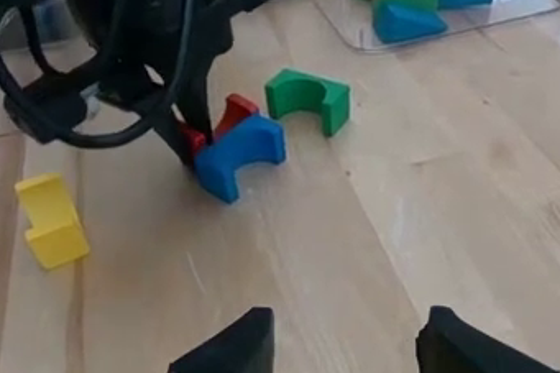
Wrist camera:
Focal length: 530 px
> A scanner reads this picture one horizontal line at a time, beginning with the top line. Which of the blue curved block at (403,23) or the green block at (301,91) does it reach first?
the blue curved block
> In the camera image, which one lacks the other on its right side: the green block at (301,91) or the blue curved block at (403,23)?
the blue curved block
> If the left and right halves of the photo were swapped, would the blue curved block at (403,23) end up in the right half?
no
